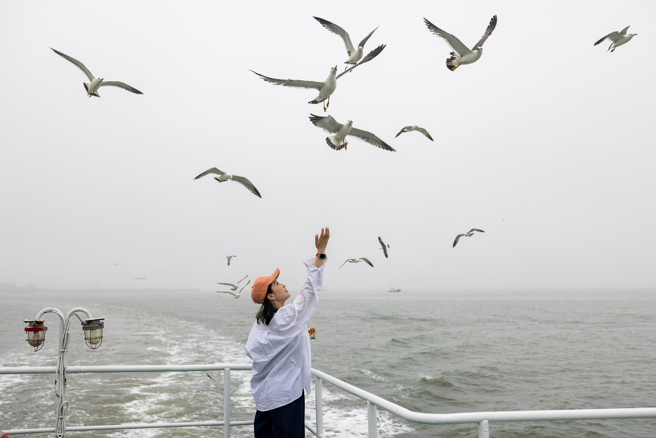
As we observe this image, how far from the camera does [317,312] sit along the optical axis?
64188 millimetres

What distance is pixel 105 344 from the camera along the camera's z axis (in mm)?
24375

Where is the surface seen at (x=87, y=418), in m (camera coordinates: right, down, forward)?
(-5.17, 4.30, 10.26)

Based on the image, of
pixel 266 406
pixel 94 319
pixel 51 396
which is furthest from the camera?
pixel 51 396

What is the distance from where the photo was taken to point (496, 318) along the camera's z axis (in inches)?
1987

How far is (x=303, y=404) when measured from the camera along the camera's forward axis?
308 centimetres

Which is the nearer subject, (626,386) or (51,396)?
(51,396)

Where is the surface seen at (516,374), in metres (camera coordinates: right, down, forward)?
(7.92, 6.54, 20.02)

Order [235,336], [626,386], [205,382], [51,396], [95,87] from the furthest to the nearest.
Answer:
[235,336]
[626,386]
[205,382]
[51,396]
[95,87]

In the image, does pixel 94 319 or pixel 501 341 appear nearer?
pixel 94 319

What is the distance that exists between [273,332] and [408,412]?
3.20ft

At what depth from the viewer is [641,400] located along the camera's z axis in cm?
1619

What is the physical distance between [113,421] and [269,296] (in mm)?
9086

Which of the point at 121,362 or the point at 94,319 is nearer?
the point at 94,319

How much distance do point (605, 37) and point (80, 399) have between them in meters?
13.9

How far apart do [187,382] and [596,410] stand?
13789mm

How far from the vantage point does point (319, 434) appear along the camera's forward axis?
11.5ft

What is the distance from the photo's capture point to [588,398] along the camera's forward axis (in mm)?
16250

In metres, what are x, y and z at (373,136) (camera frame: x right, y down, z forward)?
(0.74, -1.33, 7.70)

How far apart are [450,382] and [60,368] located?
16.2 m

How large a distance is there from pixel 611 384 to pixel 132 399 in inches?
687

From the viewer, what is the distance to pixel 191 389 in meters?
13.4

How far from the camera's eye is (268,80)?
6.45m
